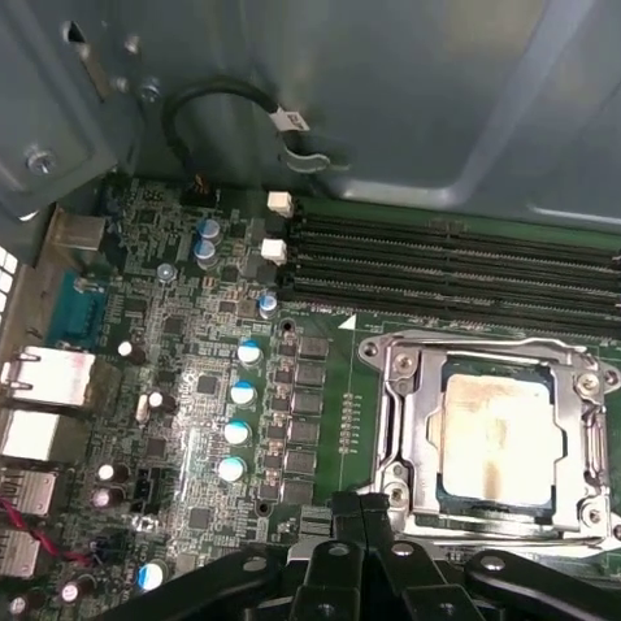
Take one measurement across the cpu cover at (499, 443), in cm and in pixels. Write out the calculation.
Actual size: about 8.3 cm
Opposite edges: (377, 443), (606, 443)
Size in the image = 606 - 377 = 229 px
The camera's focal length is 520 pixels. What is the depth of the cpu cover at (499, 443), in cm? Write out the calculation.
Distance from the camera = focal length * actual size / size in the image = 520 * 8.3 / 229 = 18.8 cm
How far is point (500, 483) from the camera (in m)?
0.18
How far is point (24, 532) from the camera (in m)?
0.16
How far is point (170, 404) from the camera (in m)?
0.18
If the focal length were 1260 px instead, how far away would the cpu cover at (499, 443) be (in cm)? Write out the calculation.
Distance from the camera = focal length * actual size / size in the image = 1260 * 8.3 / 229 = 45.7 cm
